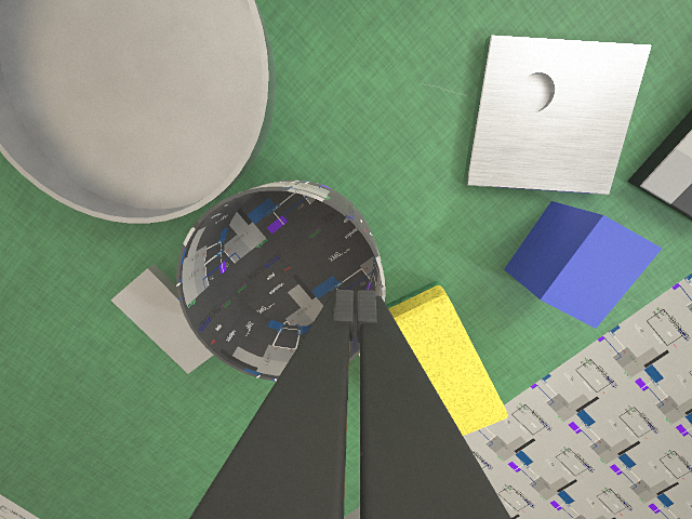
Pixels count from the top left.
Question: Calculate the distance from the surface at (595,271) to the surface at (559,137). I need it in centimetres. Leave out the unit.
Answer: 7.0

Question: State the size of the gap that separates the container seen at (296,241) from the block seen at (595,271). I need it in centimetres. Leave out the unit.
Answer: 7.5

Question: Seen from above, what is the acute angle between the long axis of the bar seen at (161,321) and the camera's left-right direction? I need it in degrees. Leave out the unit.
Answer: 52

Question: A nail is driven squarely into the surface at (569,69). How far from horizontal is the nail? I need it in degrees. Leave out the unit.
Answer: 90

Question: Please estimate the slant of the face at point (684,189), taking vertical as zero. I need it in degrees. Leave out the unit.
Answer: 82

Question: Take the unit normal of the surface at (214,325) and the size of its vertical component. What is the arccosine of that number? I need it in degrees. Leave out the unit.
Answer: 89

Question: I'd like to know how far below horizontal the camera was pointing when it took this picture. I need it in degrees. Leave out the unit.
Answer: 72

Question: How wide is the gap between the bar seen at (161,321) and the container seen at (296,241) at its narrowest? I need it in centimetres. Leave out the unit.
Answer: 2.6

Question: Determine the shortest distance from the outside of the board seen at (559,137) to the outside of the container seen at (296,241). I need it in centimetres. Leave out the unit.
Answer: 5.6

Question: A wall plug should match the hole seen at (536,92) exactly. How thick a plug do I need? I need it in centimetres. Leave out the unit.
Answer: 1.8

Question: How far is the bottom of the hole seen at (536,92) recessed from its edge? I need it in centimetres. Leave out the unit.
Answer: 0.4

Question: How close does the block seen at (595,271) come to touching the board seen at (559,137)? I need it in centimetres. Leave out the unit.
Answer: 0.6

